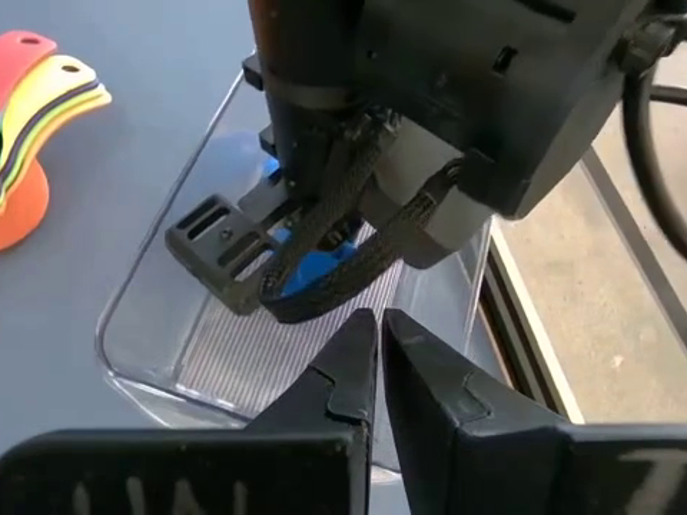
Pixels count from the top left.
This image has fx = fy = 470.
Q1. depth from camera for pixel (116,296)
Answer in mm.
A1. Looks like 279 millimeters.

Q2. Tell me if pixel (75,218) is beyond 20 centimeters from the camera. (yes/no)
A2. yes

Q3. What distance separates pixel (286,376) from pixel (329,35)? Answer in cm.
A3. ~19.7 centimeters

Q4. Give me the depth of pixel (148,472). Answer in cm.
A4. Pixel (148,472) sits about 3.4 centimeters away.

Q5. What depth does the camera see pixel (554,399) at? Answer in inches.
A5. 11.8 inches, roughly.

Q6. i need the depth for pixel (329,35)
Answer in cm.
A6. Somewhere near 13.8 centimeters.

